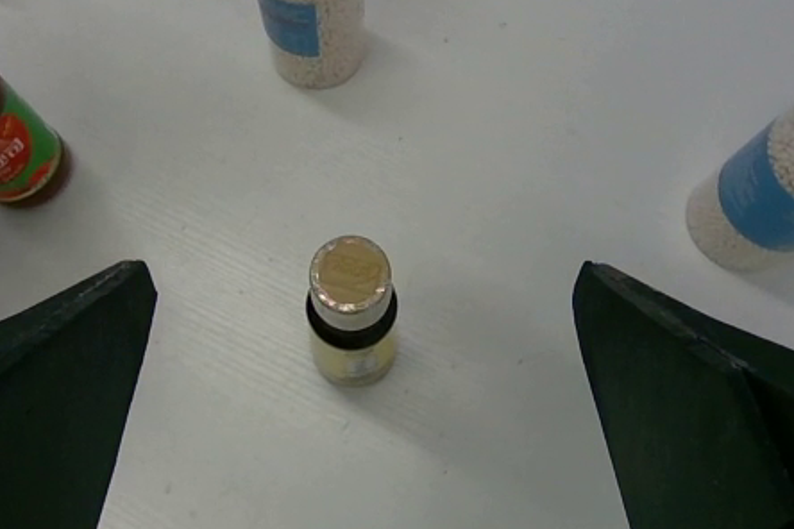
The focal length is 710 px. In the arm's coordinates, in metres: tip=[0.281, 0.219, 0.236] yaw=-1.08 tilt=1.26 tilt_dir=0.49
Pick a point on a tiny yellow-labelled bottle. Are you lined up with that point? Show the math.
Tiny yellow-labelled bottle: pixel (353, 349)
Going straight down, the gripper lands at: (365, 398)
Error right in the picture ≈ -0.004 m
Error up in the picture ≈ 0.008 m
Picture right, in the arm's axes = (cos(yaw), sin(yaw)) = (cos(-1.08), sin(-1.08)) = (0.471, -0.882)
Picture up, in the arm's axes = (-sin(yaw), cos(yaw)) = (0.882, 0.471)
Move = error right × picture right + error up × picture up = -0.004 × (0.471, -0.882) + 0.008 × (0.882, 0.471) = (0.005, 0.007) m
Target = tip + move = (0.281, 0.219) + (0.005, 0.007) = (0.286, 0.226) m
Length of the move = √(0.005² + 0.007²) = 0.009 m
Lined up (within 0.02 m)? 0.009 < 0.02, so yes
